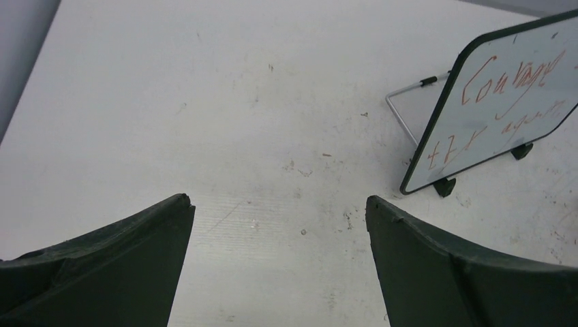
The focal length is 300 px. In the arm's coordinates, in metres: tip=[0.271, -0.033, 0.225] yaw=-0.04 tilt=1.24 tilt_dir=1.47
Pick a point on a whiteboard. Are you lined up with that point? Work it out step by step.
Whiteboard: at (508, 98)
Going straight down, the gripper lands at: (250, 243)
Error right in the picture ≈ 0.264 m
Error up in the picture ≈ 0.148 m
Picture right, in the arm's axes = (cos(yaw), sin(yaw)) = (cos(-0.04), sin(-0.04)) = (0.999, -0.040)
Picture up, in the arm's axes = (-sin(yaw), cos(yaw)) = (0.040, 0.999)
Move = error right × picture right + error up × picture up = 0.264 × (0.999, -0.040) + 0.148 × (0.040, 0.999) = (0.270, 0.137) m
New position = tip + move = (0.271, -0.033) + (0.270, 0.137) = (0.541, 0.104) m
Distance to move = √(0.270² + 0.137²) = 0.303 m
Lined up (within 0.02 m)? 0.303 ≥ 0.02, so no
